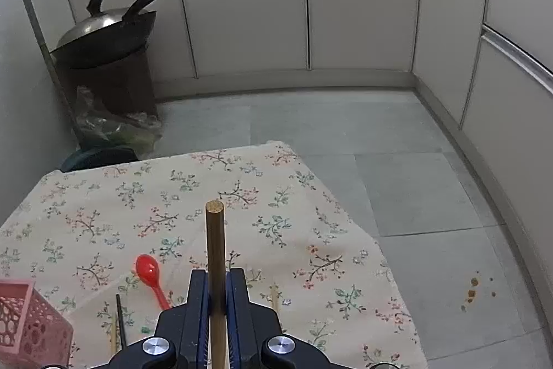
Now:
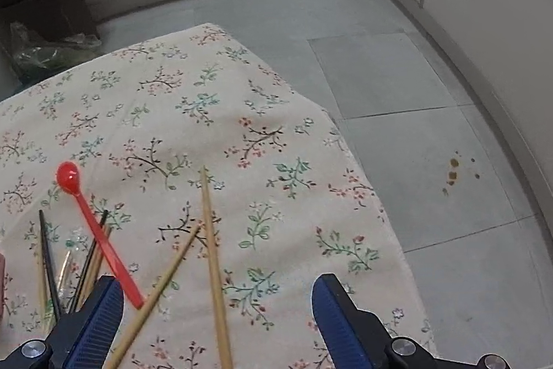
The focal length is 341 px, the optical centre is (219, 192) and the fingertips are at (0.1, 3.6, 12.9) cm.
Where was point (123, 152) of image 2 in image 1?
[203, 258]
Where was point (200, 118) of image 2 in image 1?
[274, 239]
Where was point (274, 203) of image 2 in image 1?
[331, 322]
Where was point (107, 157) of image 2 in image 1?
[187, 259]
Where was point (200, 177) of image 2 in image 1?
[271, 292]
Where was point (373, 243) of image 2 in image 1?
[406, 360]
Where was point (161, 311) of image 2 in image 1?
out of view
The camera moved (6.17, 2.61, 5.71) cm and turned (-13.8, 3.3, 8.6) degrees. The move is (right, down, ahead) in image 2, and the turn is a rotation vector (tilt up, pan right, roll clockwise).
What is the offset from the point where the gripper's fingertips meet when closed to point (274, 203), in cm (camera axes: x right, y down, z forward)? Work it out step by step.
Match in image 1: (331, 322)
Lens distortion: too large to triangulate
Depth ≈ 28.7 cm
Right of the camera = (x - centre x) · depth / focal length = (274 - 219) · 28.7 / 341 = 4.6 cm
Down from the camera = (y - centre y) · depth / focal length = (203 - 192) · 28.7 / 341 = 0.9 cm
From the fingertips = (right, down, depth) - fingertips = (4.6, 0.9, 28.7) - (0.1, 3.6, 12.9) = (4.5, -2.7, 15.8) cm
Between the fingers? no
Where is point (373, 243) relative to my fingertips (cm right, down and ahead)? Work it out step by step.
Match in image 1: (406, 360)
Lens distortion: too large to triangulate
Depth ≈ 24.5 cm
Right of the camera ≈ 12.1 cm
Down from the camera ≈ 4.0 cm
From the fingertips = (right, down, depth) - fingertips = (12.1, 4.0, 24.5) - (0.1, 3.6, 12.9) = (12.0, 0.4, 11.6) cm
Between the fingers? no
